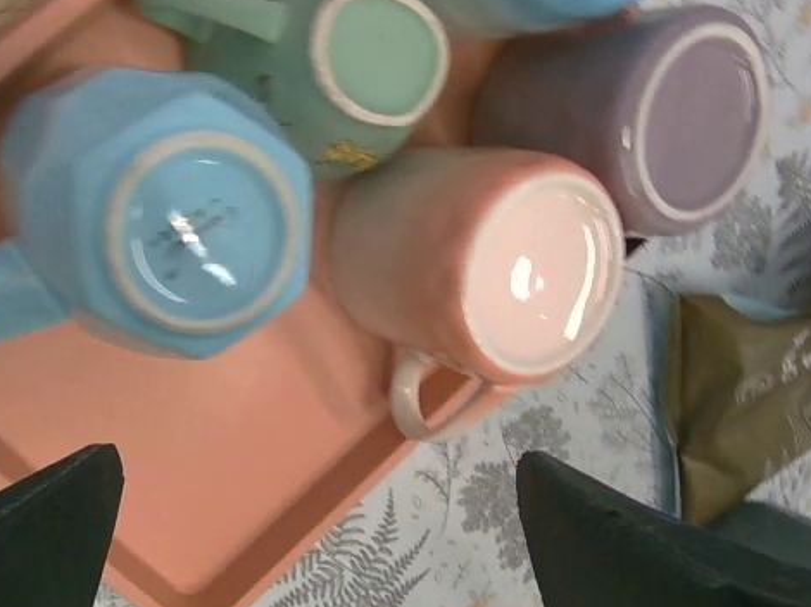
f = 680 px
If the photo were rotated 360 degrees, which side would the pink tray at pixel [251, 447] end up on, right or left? left
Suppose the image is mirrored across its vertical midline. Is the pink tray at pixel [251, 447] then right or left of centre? right
